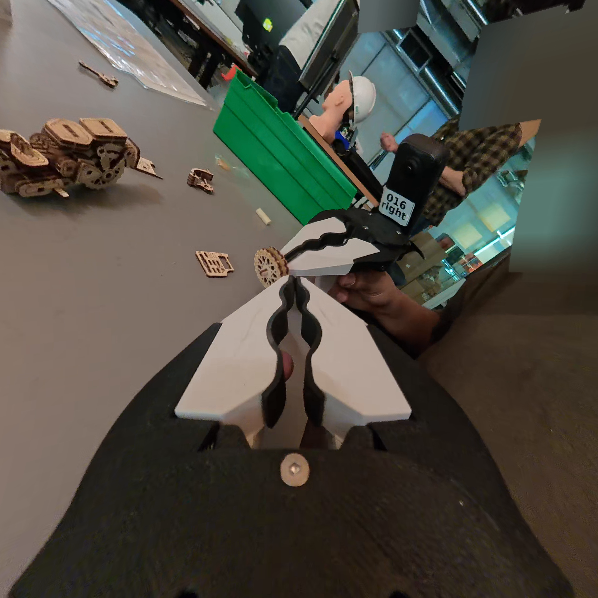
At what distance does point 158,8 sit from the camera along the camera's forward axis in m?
1.735

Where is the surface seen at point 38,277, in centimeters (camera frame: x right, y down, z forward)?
(-13.6, -1.2, 13.1)

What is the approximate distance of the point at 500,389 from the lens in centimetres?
18.4

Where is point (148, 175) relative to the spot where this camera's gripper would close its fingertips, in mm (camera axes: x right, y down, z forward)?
(-149, -108, 96)

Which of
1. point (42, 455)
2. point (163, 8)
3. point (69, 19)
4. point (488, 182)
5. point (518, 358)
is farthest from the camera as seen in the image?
point (488, 182)

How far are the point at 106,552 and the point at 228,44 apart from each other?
3269mm

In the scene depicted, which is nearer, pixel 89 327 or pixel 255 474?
pixel 255 474

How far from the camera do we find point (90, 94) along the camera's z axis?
26.3cm

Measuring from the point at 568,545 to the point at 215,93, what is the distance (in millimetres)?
3601

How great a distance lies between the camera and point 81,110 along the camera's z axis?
0.776 ft

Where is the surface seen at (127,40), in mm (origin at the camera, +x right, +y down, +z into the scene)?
(-295, -446, 432)

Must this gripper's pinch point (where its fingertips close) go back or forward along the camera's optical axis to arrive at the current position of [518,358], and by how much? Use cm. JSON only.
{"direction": "forward", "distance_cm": 3.9}

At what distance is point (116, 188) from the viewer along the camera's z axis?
8.16 inches

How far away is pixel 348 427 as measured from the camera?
0.224ft

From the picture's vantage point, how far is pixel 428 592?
37 mm

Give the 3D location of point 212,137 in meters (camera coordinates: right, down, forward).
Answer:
(-0.152, -0.285, 0.442)

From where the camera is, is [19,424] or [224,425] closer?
[224,425]

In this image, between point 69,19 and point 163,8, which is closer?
point 69,19

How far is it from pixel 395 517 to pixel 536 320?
9.44 inches

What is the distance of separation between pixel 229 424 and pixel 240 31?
6.969 m

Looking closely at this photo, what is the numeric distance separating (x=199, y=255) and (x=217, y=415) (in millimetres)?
187

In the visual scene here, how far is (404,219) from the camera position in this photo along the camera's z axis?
269 mm

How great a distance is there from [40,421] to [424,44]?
6492 mm

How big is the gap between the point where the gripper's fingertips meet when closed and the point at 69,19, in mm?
493

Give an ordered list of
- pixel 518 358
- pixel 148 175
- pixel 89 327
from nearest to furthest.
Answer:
pixel 89 327 → pixel 518 358 → pixel 148 175

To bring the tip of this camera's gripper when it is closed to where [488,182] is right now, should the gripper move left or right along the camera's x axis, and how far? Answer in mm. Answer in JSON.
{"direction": "right", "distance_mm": 3483}

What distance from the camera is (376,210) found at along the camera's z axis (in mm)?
303
